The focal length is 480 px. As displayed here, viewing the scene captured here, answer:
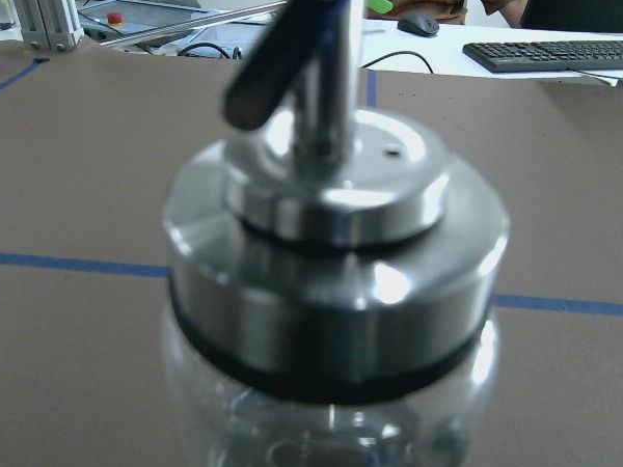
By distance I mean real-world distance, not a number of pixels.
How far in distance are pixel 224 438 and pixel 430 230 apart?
4.7 centimetres

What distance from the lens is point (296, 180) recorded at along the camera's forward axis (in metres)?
0.062

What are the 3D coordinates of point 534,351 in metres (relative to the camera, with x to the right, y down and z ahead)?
(0.121, 0.064, 0.260)

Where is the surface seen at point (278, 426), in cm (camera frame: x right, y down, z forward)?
(-0.5, 2.9, 7.3)

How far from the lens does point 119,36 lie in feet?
3.037

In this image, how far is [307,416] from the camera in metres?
0.072

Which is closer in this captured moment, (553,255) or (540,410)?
(540,410)

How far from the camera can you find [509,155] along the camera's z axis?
1.446 feet

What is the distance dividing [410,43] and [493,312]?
90.5 cm

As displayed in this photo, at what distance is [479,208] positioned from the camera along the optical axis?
73mm

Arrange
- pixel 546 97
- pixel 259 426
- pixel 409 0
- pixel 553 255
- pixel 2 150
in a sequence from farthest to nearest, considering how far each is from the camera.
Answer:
pixel 409 0, pixel 546 97, pixel 2 150, pixel 553 255, pixel 259 426

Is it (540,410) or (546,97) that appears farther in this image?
(546,97)

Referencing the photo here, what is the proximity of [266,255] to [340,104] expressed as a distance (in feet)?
0.072

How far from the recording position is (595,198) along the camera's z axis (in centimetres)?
38.8

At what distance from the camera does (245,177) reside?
0.063 metres

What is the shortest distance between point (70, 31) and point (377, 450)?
649mm

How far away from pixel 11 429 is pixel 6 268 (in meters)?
0.117

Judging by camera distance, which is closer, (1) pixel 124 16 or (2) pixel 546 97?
(2) pixel 546 97

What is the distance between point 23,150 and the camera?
411 mm

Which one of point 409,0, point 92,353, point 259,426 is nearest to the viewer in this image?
point 259,426

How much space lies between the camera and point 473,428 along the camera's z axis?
22.3 centimetres

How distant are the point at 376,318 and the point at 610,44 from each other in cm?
126.8

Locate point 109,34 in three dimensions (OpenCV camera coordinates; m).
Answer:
(-0.392, -0.386, 0.931)
